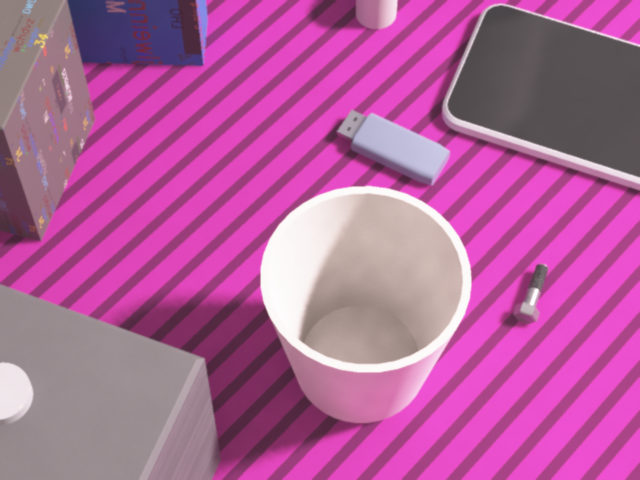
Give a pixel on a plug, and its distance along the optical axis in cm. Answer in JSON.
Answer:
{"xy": [394, 146], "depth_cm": 65.0}

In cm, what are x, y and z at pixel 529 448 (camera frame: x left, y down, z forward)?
(-8.6, 8.6, 58.7)

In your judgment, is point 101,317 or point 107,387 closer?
point 107,387

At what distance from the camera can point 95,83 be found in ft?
2.224

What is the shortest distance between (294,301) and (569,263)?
0.131m

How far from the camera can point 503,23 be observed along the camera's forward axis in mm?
686

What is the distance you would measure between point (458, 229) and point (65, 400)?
221mm

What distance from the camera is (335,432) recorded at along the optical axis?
1.937 feet

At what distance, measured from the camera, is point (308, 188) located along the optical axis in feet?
2.130

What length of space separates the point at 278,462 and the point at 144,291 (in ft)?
0.325

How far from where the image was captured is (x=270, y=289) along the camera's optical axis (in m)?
0.540

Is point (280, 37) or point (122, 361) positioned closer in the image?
point (122, 361)

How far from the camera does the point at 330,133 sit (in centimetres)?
66.4

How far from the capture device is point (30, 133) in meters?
0.587

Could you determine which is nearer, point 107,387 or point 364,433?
point 107,387

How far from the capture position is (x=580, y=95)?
0.665m

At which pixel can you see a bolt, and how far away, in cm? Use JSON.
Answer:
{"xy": [532, 296], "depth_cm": 61.3}

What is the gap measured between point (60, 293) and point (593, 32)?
281 mm

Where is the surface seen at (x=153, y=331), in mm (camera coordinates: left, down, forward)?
(72, 39, 613)
